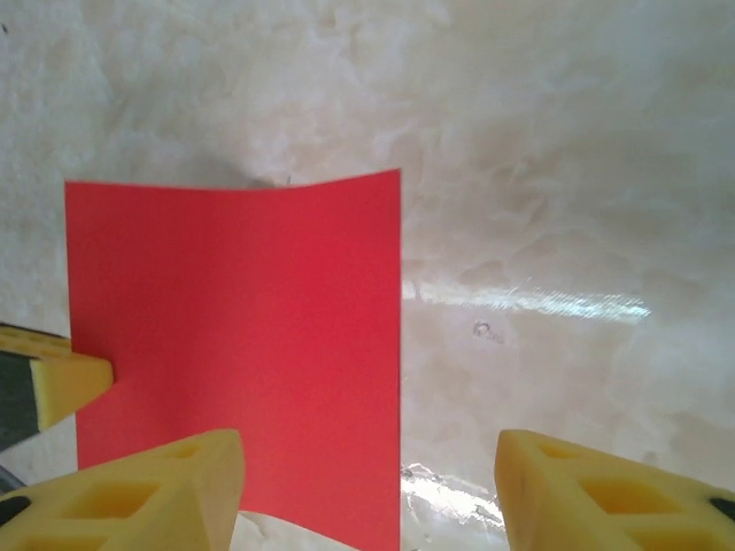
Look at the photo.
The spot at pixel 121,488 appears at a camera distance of 7.0 cm.
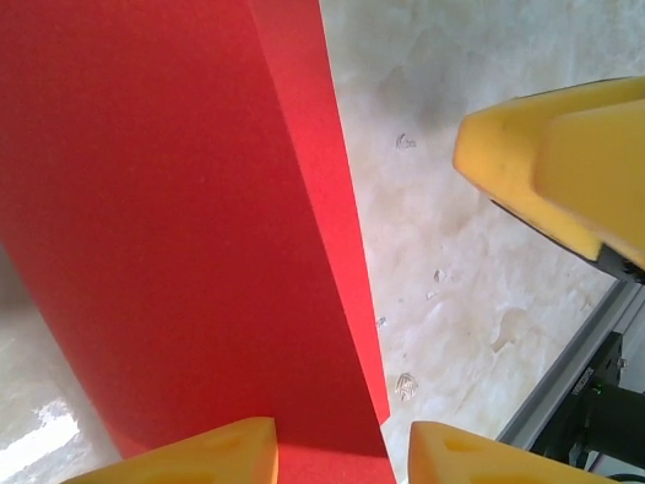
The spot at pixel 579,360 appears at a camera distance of 42.1 cm.
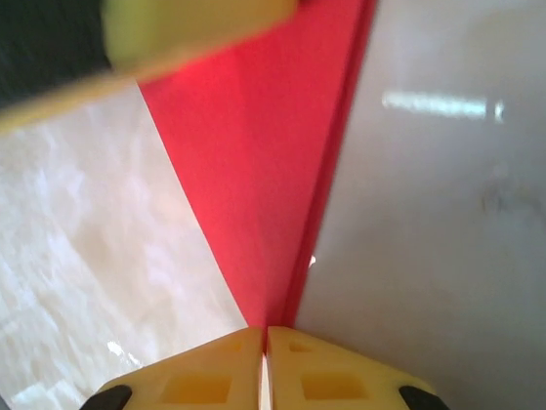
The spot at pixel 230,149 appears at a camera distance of 8.6 cm.
